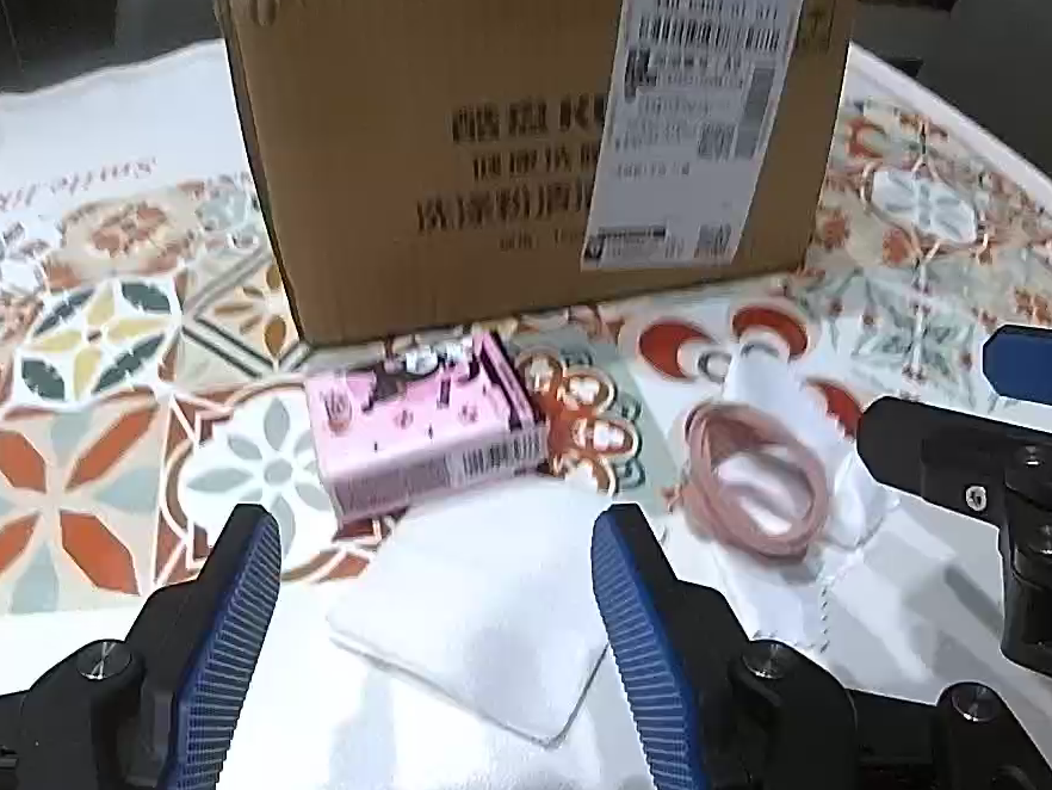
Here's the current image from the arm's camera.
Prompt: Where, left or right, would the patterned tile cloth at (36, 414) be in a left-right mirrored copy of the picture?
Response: right

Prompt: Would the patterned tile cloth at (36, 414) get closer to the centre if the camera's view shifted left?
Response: yes

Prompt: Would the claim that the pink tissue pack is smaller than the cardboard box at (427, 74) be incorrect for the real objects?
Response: no

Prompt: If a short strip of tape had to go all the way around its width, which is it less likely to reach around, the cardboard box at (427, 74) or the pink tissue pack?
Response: the cardboard box

